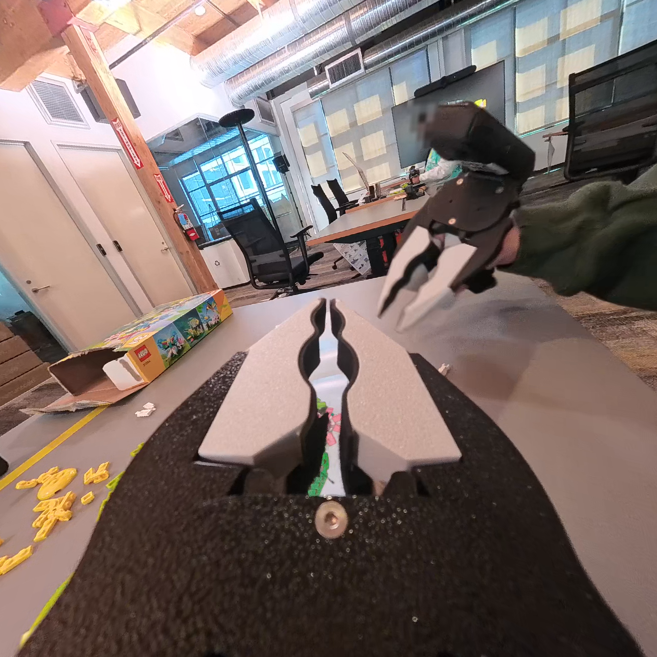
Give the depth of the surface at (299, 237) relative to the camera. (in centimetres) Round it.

About 210 centimetres

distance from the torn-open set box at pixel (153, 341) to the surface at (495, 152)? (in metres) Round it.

About 0.49 metres

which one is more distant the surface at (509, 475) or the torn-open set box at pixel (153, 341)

The torn-open set box at pixel (153, 341)

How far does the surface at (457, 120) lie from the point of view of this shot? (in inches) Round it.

About 7 inches

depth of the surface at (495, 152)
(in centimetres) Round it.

About 21 centimetres

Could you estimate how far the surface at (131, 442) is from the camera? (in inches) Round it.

About 12 inches

